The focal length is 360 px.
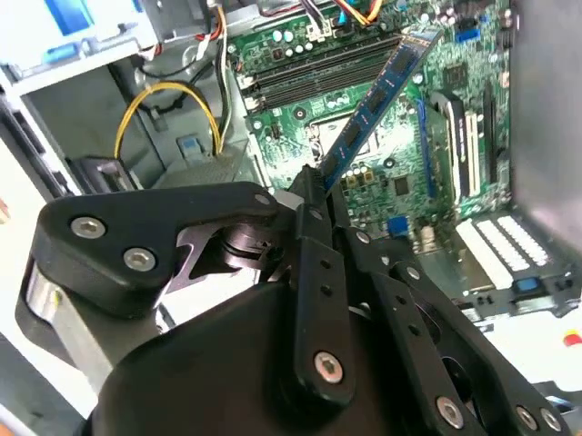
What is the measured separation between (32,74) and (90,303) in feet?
0.612

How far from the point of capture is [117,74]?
0.337m

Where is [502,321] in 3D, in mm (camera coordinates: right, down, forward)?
(161, 81, 271)

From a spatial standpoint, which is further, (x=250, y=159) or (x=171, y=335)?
(x=250, y=159)

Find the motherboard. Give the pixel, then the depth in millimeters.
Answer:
(382, 173), 379 millimeters

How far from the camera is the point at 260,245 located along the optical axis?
0.375 feet

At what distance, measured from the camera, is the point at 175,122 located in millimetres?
367

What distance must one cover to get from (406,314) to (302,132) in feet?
0.949

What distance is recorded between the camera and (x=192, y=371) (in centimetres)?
6.1

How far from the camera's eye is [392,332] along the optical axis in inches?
3.28

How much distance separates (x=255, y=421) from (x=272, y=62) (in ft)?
1.042

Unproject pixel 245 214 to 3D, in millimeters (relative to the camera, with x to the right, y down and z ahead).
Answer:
(-13, 0, 107)

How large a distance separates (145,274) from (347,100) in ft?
1.010

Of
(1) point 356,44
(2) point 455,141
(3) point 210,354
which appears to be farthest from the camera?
(1) point 356,44

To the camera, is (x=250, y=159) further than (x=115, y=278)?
Yes

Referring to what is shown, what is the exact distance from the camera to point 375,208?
400 millimetres

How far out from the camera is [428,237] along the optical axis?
38.4 centimetres

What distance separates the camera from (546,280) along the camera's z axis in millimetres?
293
